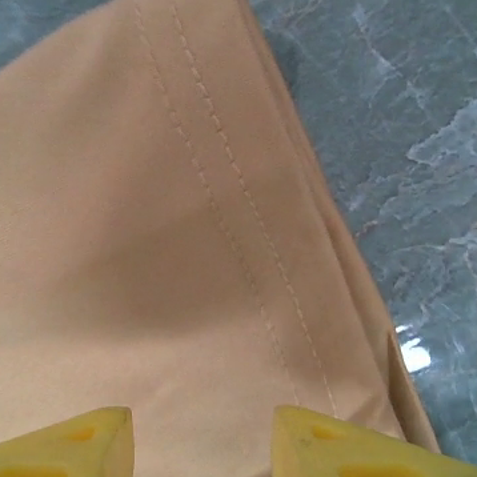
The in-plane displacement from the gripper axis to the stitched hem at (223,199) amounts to 0.4 centimeters to the right and 3.7 centimeters up.
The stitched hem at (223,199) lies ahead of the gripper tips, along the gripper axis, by 1.9 centimeters.
